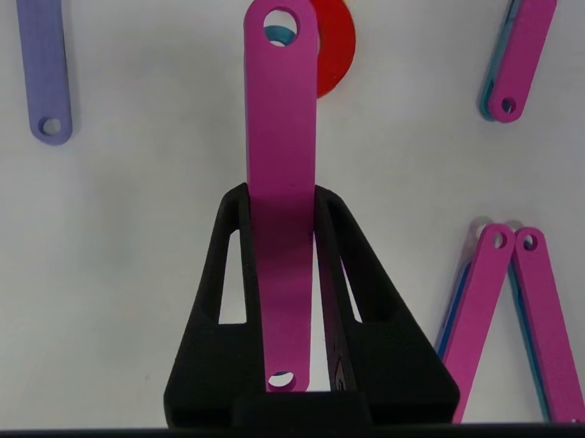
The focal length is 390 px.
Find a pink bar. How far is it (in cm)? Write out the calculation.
Pixel: (280, 67)
Endpoints: (250, 195), (313, 195)
Size in the image = 313 - 250 = 63 px
Physical size ≈ 1.9 cm
Depth = focal length × physical size / size in the image = 390 × 1.9 / 63 = 11.8 cm
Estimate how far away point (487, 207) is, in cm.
23.1
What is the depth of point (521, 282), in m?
0.225
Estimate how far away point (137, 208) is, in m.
0.201
